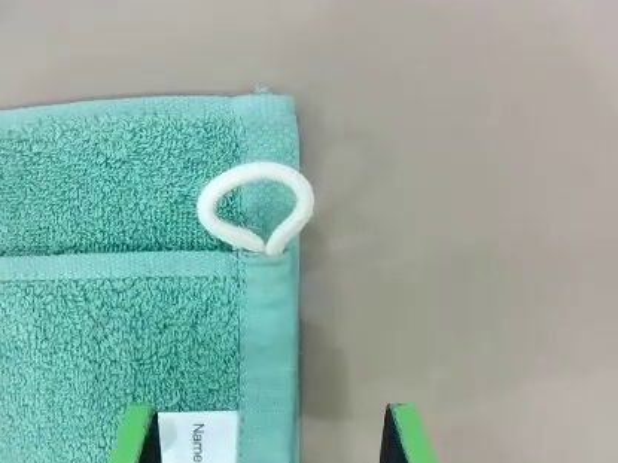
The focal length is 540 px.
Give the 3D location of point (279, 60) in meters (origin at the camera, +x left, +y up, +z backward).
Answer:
(0.009, 0.054, -0.163)

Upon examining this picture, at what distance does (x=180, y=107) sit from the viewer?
0.524 feet

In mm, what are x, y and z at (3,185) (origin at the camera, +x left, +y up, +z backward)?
(99, 17, -158)

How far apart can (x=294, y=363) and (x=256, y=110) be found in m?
0.08

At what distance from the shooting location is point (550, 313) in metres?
0.17

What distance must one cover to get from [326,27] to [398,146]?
0.144ft

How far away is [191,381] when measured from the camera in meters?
0.16

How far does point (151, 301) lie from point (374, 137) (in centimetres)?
8.5

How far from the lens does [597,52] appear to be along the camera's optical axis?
170 mm

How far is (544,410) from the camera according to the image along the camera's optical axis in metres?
0.17

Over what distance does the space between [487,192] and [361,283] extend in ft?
0.17

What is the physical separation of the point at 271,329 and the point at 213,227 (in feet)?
0.12

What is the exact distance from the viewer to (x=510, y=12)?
0.549ft

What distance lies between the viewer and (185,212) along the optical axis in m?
0.16

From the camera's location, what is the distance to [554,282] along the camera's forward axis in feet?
0.56

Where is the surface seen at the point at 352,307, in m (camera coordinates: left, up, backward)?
(-0.014, -0.024, -0.168)

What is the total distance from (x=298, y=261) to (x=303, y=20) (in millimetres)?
76

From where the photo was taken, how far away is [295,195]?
153mm
